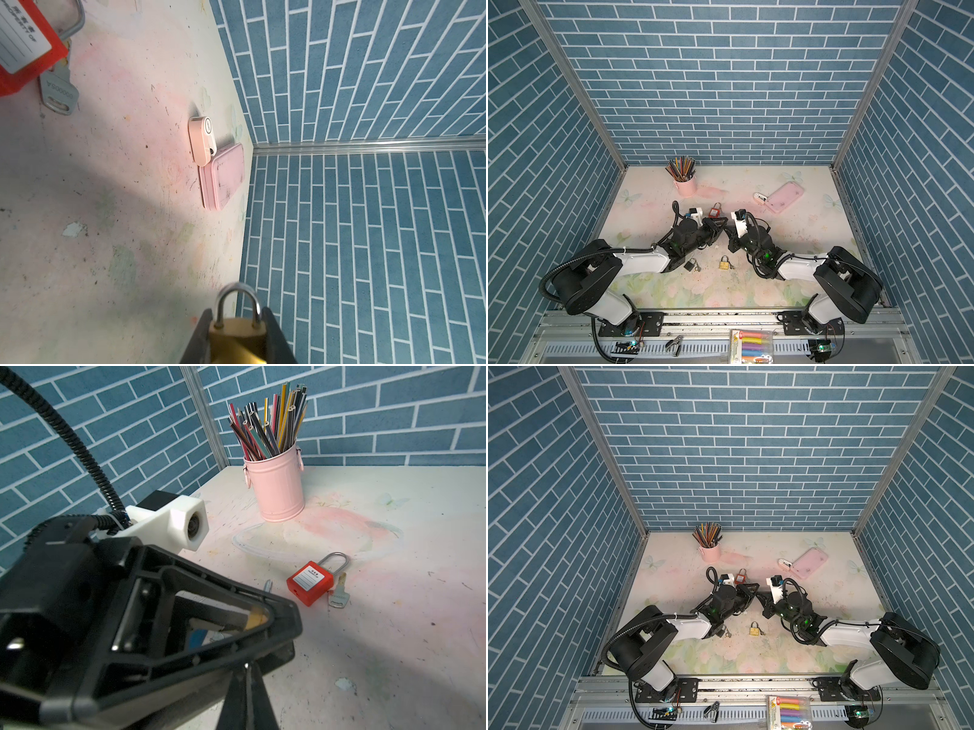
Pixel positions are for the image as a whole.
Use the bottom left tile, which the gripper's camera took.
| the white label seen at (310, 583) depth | 25.5 cm. |
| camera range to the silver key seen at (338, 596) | 25.1 cm. |
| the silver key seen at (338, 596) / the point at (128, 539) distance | 23.9 cm. |
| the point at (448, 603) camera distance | 20.9 cm. |
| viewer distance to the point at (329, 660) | 20.6 cm. |
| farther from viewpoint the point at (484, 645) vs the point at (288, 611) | The point at (484, 645). |
